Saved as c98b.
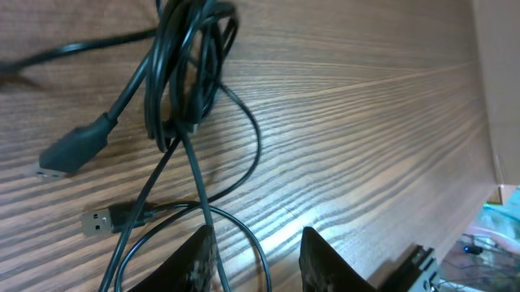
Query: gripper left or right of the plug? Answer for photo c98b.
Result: right
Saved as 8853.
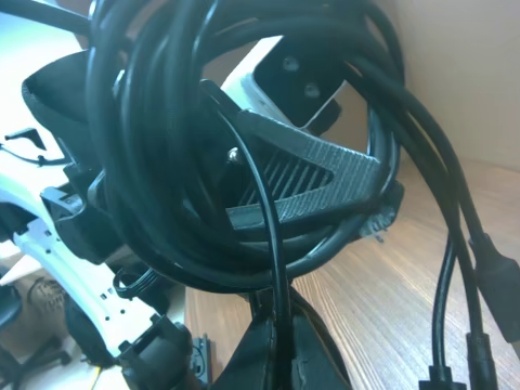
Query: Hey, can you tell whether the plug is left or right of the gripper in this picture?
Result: right
